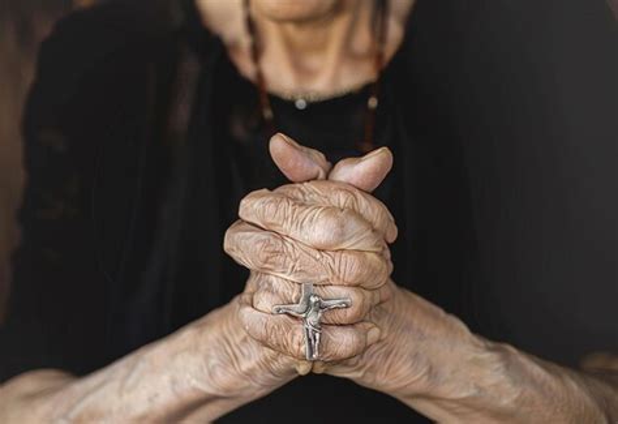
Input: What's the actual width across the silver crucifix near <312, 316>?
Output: 4.0 centimeters
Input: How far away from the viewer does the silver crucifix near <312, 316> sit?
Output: 66.3 centimeters
